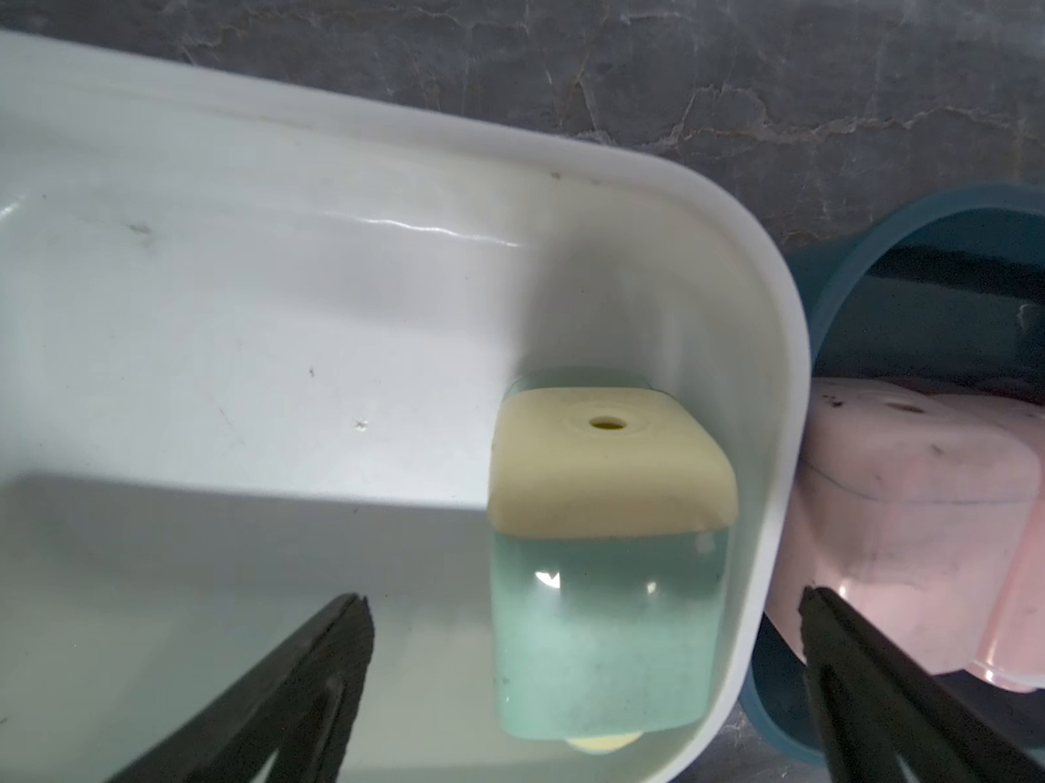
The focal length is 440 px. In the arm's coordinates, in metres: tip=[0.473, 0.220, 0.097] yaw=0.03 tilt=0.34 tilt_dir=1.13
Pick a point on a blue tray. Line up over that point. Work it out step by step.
Blue tray: at (1023, 291)
Spot straight below the gripper: (583, 629)
Error right in the image ≈ 0.198 m
Error up in the image ≈ 0.070 m
Image right, in the arm's axes = (cos(yaw), sin(yaw)) = (cos(0.03), sin(0.03)) = (1.000, 0.030)
Image up, in the arm's axes = (-sin(yaw), cos(yaw)) = (-0.030, 1.000)
Move = error right × image right + error up × image up = 0.198 × (1.000, 0.030) + 0.070 × (-0.030, 1.000) = (0.196, 0.076) m
New position = tip + move = (0.473, 0.220) + (0.196, 0.076) = (0.669, 0.296) m
Distance to move = √(0.196² + 0.076²) = 0.210 m
Already lined up (within 0.02 m)? 0.210 ≥ 0.02, so no
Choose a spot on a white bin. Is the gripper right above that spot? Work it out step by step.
White bin: at (270, 275)
Spot straight below the gripper: (583, 629)
Error right in the image ≈ -0.093 m
Error up in the image ≈ 0.073 m
Image right, in the arm's axes = (cos(yaw), sin(yaw)) = (cos(0.03), sin(0.03)) = (1.000, 0.030)
Image up, in the arm's axes = (-sin(yaw), cos(yaw)) = (-0.030, 1.000)
Move = error right × image right + error up × image up = -0.093 × (1.000, 0.030) + 0.073 × (-0.030, 1.000) = (-0.095, 0.070) m
New position = tip + move = (0.473, 0.220) + (-0.095, 0.070) = (0.378, 0.290) m
Distance to move = √((-0.095)² + 0.070²) = 0.118 m
Lined up (within 0.02 m)? 0.118 ≥ 0.02, so no
